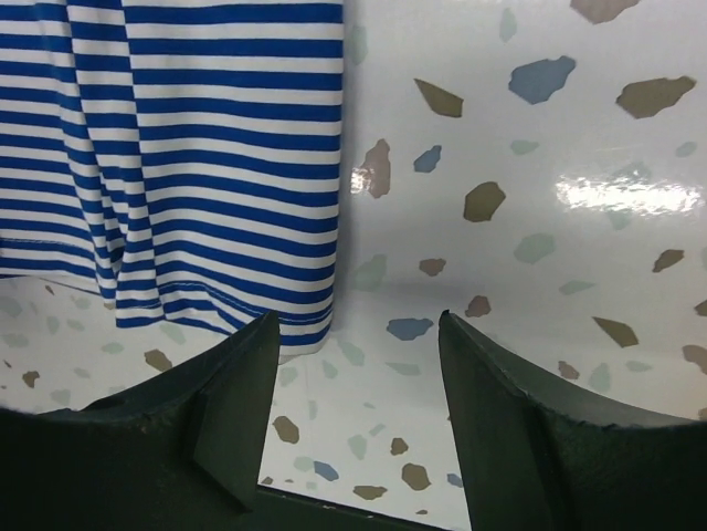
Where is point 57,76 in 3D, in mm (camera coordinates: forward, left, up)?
(160, 114, 73)

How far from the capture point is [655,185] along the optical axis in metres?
0.136

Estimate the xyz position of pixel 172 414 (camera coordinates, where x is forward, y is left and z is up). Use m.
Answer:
(0.067, 0.030, -0.022)

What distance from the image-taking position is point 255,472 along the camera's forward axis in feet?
0.385

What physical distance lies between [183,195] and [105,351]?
0.418ft

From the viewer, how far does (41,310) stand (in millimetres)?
242

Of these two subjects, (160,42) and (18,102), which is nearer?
(160,42)

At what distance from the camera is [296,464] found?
239 mm

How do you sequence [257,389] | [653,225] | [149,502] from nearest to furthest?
1. [149,502]
2. [257,389]
3. [653,225]

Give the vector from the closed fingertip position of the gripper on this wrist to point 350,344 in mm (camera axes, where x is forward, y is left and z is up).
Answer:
(45, 4, -14)

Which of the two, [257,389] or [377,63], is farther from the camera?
[377,63]

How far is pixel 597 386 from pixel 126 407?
0.550 feet

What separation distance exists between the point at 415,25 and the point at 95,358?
0.785ft

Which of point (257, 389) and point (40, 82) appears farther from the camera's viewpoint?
point (40, 82)

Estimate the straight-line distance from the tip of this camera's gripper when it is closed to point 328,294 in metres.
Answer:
0.029

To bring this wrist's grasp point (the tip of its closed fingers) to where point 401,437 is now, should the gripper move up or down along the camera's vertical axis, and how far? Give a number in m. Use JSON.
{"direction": "down", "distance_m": 0.062}

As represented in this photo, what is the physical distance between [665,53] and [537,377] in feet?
0.335

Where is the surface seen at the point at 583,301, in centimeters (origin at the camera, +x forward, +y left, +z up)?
(15.8, -8.1, -1.1)

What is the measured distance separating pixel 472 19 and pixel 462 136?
3.4 centimetres

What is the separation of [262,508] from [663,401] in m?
0.222

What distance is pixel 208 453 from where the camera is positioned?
0.081 metres

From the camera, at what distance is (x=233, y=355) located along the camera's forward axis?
0.102 m

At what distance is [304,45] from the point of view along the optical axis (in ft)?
0.447

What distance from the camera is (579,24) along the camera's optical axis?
0.124 m

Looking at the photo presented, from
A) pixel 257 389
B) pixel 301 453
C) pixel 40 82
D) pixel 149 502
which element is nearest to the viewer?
pixel 149 502

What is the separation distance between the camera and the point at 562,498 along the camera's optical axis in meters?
0.062

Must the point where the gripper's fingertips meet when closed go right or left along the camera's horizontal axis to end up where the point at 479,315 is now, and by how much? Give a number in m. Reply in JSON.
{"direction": "right", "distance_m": 0.048}
